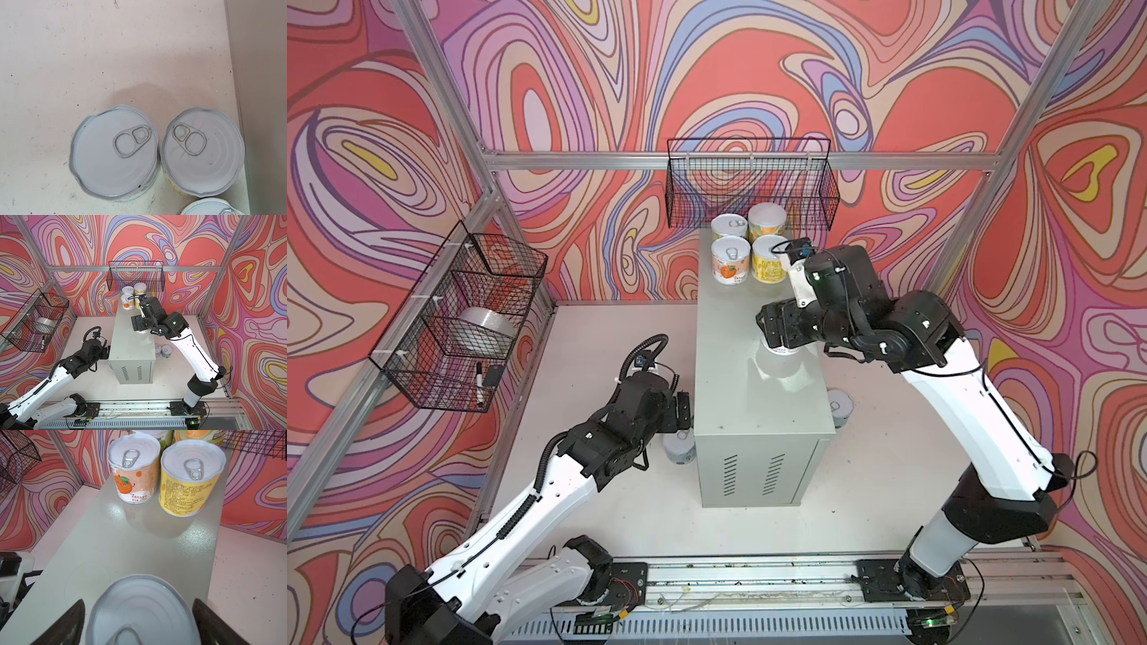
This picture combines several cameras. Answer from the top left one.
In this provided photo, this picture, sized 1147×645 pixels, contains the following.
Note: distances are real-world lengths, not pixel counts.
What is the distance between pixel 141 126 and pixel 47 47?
0.172m

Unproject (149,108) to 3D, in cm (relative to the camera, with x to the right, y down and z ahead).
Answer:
(1.0, 0.0, 32.2)

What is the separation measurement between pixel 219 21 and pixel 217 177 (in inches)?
8.04

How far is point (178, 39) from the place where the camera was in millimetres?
347

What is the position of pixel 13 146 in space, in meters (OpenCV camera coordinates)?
(-0.125, 0.035, 0.323)

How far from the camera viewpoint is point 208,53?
1.107 feet

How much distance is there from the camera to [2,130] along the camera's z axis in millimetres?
330

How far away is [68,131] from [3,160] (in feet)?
0.208

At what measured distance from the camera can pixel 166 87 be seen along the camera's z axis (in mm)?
328

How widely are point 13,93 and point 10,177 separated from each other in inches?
3.33

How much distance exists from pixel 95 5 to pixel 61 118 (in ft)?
0.468

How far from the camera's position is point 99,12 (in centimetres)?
36.8

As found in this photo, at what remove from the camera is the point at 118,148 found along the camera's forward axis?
250mm

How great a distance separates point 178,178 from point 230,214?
0.051 metres

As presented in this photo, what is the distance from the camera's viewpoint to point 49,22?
1.206 feet

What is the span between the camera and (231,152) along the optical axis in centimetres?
24.0

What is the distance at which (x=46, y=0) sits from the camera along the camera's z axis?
377mm

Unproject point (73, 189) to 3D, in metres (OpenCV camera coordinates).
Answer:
(-0.064, 0.075, 0.304)
